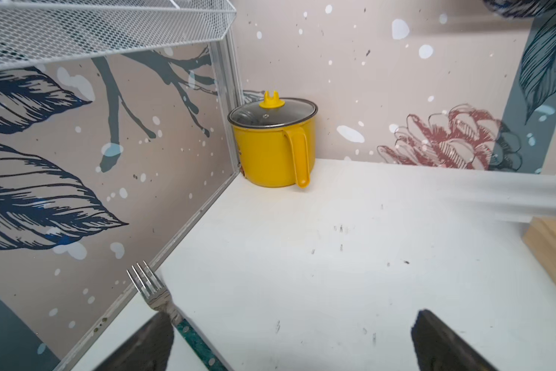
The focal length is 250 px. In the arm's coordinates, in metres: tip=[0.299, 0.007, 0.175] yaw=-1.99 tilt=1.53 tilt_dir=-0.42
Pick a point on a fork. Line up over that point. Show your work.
Fork: at (150, 287)
Going straight down, the gripper lands: below the image
Offset right in the image ≈ -0.182 m
Offset up in the image ≈ 0.150 m
Image right, in the arm's axes = (cos(yaw), sin(yaw)) = (cos(-1.99), sin(-1.99)) = (-0.407, -0.913)
Image up, in the arm's axes = (-sin(yaw), cos(yaw)) = (0.913, -0.407)
Move = offset right × image right + offset up × image up = -0.182 × (-0.407, -0.913) + 0.150 × (0.913, -0.407) = (0.211, 0.105) m
Target = tip + move = (0.299, 0.007) + (0.211, 0.105) = (0.510, 0.112) m
Distance to move = √(0.211² + 0.105²) = 0.236 m
Lined up before the move (within 0.02 m)? 0.236 ≥ 0.02, so no
